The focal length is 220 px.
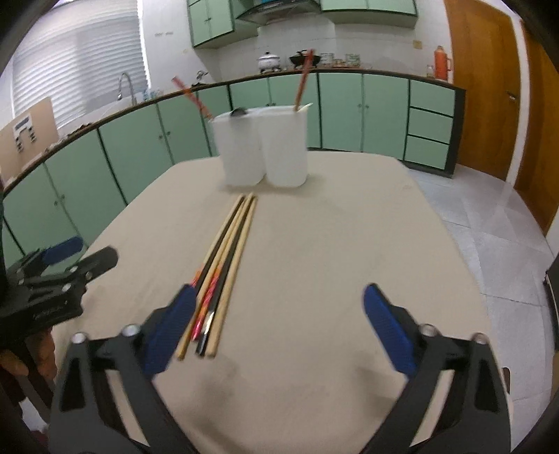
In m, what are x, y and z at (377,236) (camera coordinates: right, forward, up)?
(0.112, 0.230, -0.008)

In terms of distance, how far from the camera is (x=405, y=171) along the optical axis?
358 millimetres

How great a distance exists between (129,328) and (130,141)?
156.5 centimetres

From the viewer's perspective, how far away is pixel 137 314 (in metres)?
0.172

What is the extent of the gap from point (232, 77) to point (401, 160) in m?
2.211

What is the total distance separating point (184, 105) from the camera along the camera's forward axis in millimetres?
1406

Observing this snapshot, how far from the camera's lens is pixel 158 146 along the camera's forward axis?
4.318 feet

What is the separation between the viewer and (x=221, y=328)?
0.536ft

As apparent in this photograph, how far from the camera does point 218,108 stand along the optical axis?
176.3cm

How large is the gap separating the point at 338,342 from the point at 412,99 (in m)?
1.716

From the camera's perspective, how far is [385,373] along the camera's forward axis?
4.60 inches

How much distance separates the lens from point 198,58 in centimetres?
179.9

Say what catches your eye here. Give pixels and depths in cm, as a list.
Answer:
- holders [262,147]: 31.2 cm
- chopsticks [224,265]: 21.5 cm

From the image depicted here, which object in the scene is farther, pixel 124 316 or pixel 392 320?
pixel 124 316

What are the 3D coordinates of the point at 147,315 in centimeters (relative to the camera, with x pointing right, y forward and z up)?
(-13.4, 17.3, -8.7)

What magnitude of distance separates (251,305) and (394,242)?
0.168 m

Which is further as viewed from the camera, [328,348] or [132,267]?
[132,267]

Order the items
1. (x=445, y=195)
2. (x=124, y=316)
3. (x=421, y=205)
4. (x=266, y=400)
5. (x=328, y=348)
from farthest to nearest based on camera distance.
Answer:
(x=445, y=195) > (x=421, y=205) > (x=124, y=316) > (x=328, y=348) > (x=266, y=400)
